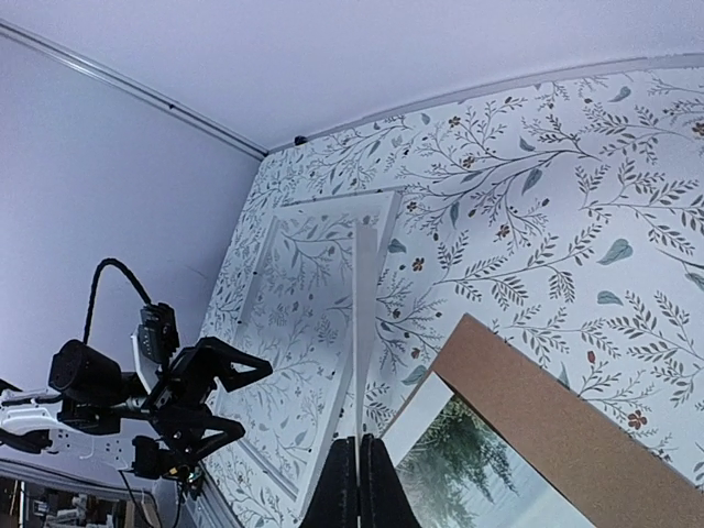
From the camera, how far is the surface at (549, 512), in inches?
Roughly 8.6 inches.

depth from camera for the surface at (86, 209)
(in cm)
I'd say 71.6 centimeters.

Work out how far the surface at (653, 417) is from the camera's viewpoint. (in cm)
Looks like 19.3 centimeters.

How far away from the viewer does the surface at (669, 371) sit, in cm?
It's about 19.5 centimeters away.

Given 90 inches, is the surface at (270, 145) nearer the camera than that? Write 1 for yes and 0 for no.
1

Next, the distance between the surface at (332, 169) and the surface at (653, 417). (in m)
Around 0.575 meters.

